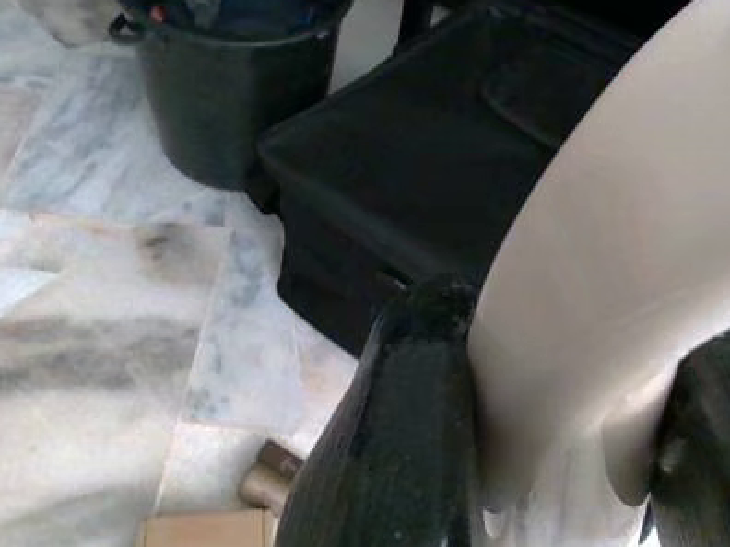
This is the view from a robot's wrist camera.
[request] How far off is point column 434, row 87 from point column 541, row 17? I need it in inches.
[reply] 8.6 inches
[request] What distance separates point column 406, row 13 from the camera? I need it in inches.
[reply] 38.3 inches
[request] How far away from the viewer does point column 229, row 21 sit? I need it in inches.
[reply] 33.6 inches
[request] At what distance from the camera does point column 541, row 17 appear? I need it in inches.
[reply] 38.1 inches
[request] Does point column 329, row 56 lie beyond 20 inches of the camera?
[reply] Yep
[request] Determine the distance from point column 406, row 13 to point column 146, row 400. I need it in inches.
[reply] 23.2 inches
